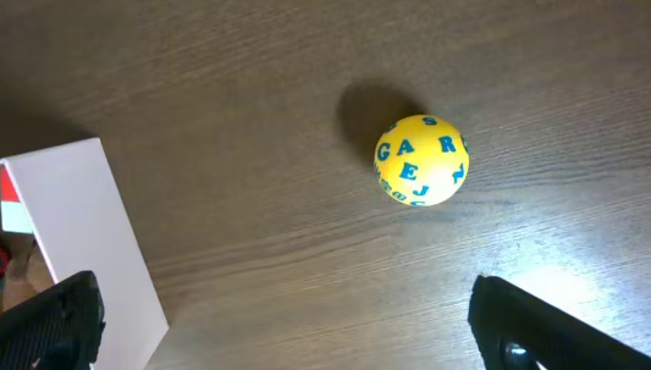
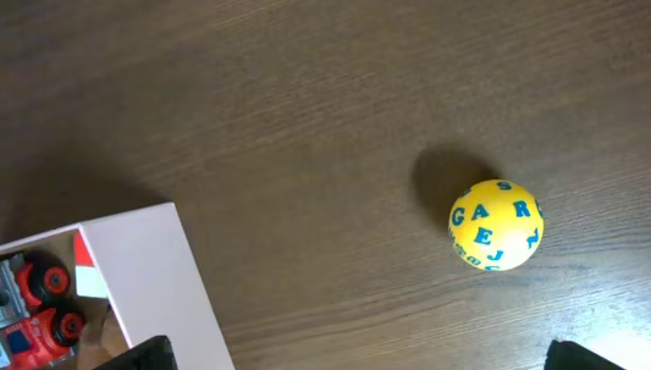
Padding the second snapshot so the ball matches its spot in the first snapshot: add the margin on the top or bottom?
Bottom
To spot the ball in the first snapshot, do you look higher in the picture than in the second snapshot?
Yes
